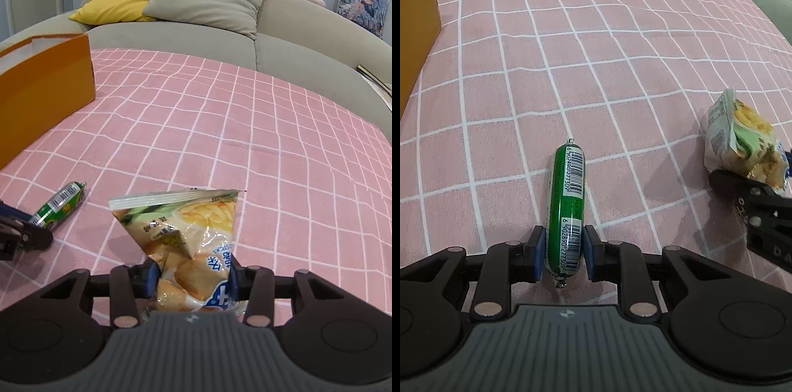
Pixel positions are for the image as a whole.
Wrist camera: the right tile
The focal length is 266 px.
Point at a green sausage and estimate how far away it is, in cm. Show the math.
Position in the image: (568, 201)
Opposite edges: (548, 212), (584, 213)
Apparent size = sqrt((584 - 548)**2 + (213 - 212)**2) = 36 px
Physical size ~ 2.0 cm
Depth = focal length * physical size / apparent size = 266 * 2.0 / 36 = 14.8 cm
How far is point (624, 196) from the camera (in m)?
0.186
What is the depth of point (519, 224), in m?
0.170
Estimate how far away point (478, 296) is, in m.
0.065
